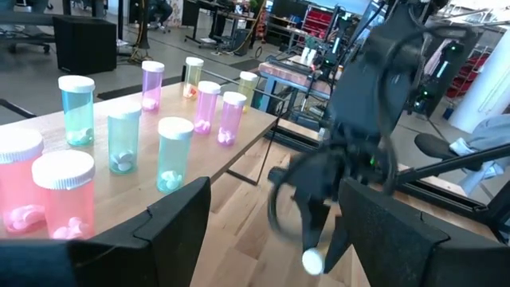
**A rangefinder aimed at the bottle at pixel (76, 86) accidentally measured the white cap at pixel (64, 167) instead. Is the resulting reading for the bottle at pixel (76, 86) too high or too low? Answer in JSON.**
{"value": "too low"}

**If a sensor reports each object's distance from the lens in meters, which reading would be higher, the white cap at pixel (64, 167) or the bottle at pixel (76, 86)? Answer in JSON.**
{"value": "the bottle"}

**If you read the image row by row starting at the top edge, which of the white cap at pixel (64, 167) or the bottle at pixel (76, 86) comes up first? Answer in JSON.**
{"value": "the bottle"}

